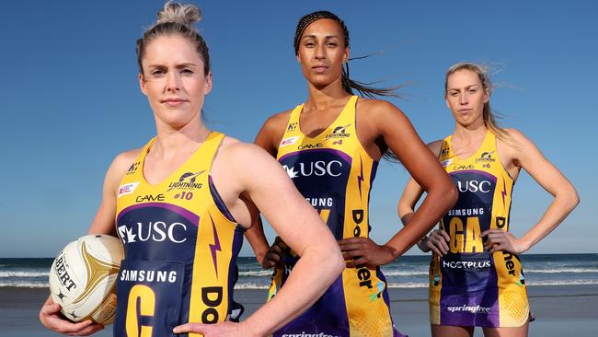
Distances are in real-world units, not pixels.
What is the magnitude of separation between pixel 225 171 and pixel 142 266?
46 centimetres

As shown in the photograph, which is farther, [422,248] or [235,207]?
[422,248]

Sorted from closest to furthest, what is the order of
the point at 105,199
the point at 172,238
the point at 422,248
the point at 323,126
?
the point at 172,238
the point at 105,199
the point at 323,126
the point at 422,248

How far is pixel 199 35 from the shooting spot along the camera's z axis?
2.50 m

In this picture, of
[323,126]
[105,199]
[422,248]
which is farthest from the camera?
[422,248]

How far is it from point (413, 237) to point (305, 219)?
1184mm

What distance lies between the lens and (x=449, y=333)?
4582mm

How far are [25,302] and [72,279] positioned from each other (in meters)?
16.2

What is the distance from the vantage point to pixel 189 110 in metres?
2.41

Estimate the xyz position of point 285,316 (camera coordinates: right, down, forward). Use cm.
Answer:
(-4, 47, 201)

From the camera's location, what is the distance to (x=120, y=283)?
2.35 metres

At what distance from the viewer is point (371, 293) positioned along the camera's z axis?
3076mm

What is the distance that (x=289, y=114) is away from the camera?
3709 millimetres

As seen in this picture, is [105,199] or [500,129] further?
[500,129]

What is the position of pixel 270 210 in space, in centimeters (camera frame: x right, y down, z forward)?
(-10, 14, 216)

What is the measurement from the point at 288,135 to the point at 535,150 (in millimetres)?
2328

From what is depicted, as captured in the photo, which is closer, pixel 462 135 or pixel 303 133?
pixel 303 133

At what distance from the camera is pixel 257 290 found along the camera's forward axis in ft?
71.5

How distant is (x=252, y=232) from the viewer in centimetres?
371

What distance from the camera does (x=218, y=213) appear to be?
224cm

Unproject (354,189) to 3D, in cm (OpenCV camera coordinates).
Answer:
(28, 10, 320)

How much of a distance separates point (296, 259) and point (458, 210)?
1.97 metres

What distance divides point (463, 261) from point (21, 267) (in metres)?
40.1
